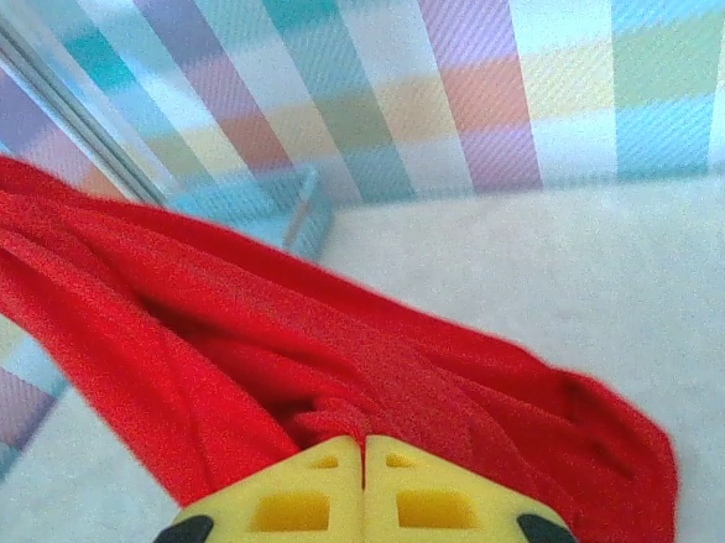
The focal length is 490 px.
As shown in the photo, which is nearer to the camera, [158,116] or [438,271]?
[438,271]

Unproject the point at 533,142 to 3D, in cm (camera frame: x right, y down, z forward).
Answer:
(20.5, -15.4, 58.6)

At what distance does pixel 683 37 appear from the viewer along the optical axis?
17.86 inches

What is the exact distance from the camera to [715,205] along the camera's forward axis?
0.494 m

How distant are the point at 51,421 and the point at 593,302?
2.398 ft

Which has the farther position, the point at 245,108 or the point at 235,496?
the point at 245,108

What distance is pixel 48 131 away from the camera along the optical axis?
0.764m

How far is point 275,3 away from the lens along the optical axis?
55.0 centimetres

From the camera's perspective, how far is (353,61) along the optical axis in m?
0.577

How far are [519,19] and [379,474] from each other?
20.51 inches

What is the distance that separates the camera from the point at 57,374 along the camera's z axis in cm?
77.1

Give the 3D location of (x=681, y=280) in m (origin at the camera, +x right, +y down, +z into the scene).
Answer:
(0.299, 0.008, 0.457)

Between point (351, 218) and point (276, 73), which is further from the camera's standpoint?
point (351, 218)

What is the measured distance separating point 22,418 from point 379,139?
0.677 meters

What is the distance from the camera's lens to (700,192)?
51.1 cm

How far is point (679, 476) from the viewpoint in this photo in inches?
14.06

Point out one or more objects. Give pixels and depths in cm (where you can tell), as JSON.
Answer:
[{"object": "basket", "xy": [306, 218], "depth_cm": 65.2}, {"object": "t-shirt", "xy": [275, 340]}]

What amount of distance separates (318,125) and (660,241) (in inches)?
17.21
